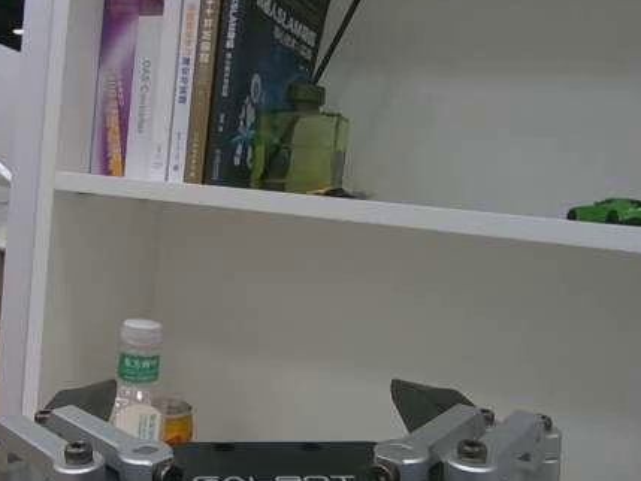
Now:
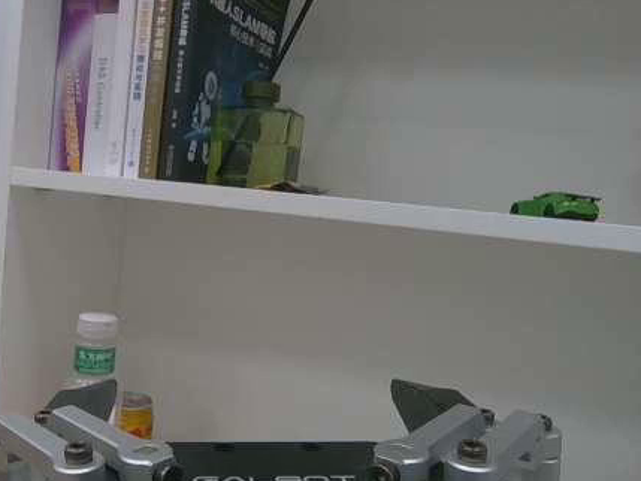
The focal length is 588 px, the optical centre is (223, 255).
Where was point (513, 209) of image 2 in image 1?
[569, 215]
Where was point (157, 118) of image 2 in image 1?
[204, 122]
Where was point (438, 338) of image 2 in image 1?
[482, 344]
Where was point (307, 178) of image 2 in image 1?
[351, 182]
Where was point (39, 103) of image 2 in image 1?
[82, 107]
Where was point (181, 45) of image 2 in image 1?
[228, 48]
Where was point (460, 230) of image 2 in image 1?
[526, 237]
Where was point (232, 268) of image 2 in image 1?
[269, 272]
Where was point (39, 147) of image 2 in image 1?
[82, 151]
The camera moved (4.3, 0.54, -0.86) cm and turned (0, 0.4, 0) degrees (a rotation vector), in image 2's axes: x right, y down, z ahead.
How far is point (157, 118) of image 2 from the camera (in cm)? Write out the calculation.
Same point in image 1: (204, 122)
Lens distortion: small
Without the rotation = (204, 122) rotated by (0, -0.4, 0) degrees = (200, 122)
Parallax in x = 200 − 157 = 43 px
Pixels from centre = 200 − 223 = -23 px
Depth = (focal length × move right − pixels from centre × move ahead) ÷ parallax = (588 × 4.3 − (-23) × (-0.86)) ÷ 43 = (2528.4 − 19.78) ÷ 43 = 2508.62 ÷ 43 = 58.3 cm
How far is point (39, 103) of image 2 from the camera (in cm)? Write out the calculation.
Same point in image 1: (82, 107)
Lens distortion: small
Without the rotation = (82, 107) rotated by (0, -0.4, 0) degrees = (78, 107)
Parallax in x = 78 − 39 = 39 px
Pixels from centre = 78 − 223 = -145 px
Depth = (focal length × move right − pixels from centre × move ahead) ÷ parallax = (588 × 4.3 − (-145) × (-0.86)) ÷ 39 = (2528.4 − 124.7) ÷ 39 = 2403.7 ÷ 39 = 61.6 cm
